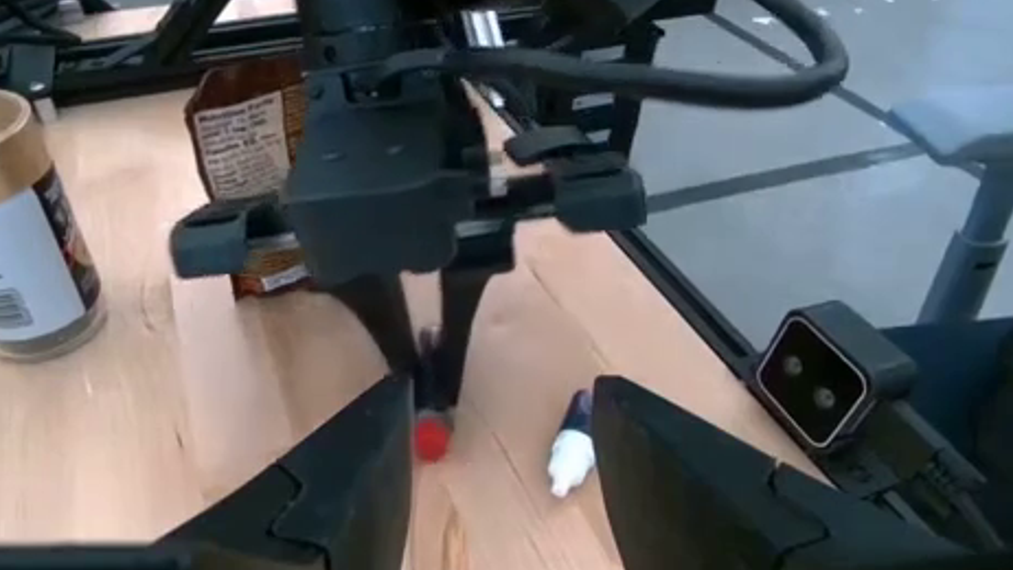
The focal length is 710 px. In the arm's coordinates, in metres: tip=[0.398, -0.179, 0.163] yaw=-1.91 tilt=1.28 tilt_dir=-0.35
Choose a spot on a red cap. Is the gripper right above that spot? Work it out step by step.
Red cap: pixel (435, 435)
Spot straight below the gripper: below the image
Offset right in the image ≈ -0.011 m
Offset up in the image ≈ 0.124 m
Image right, in the arm's axes = (cos(yaw), sin(yaw)) = (cos(-1.91), sin(-1.91)) = (-0.333, -0.943)
Image up, in the arm's axes = (-sin(yaw), cos(yaw)) = (0.943, -0.333)
Move = offset right * image right + offset up * image up = -0.011 * (-0.333, -0.943) + 0.124 * (0.943, -0.333) = (0.121, -0.031) m
Target = tip + move = (0.398, -0.179) + (0.121, -0.031) = (0.519, -0.210) m
Length of the move = sqrt(0.121^2 + (-0.031)^2) = 0.125 m
Lined up (within 0.02 m)? 0.125 >= 0.02, so no
